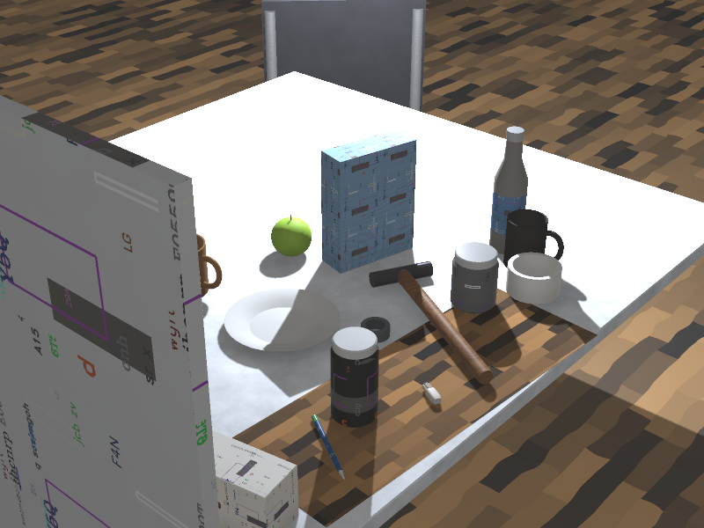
Give the depth of the pen at column 327, row 445 relative to the camera. Answer in a sentence.
Answer: The pen at column 327, row 445 sits about 4.8 ft away.
Range to the bottle at column 508, row 187? Tell me briefly.
Answer: Roughly 6.2 ft from the viewpoint.
Quick one: depth of pixel column 314, row 329? Answer in a sentence.
Answer: It's about 5.7 ft away.
Of the two, pixel column 297, row 443 and pixel column 187, row 414, which is closest to the camera? Tell me briefly.
Answer: Pixel column 187, row 414.
Please estimate how far the pen at column 327, row 445 lies from the bottle at column 508, row 187. Tell me briefly.
Answer: Roughly 2.1 ft.
Which is farther from the spot the photo was taken from, pixel column 600, row 65 or pixel column 454, row 212? Answer in a sentence.
Answer: Pixel column 600, row 65 is deeper.
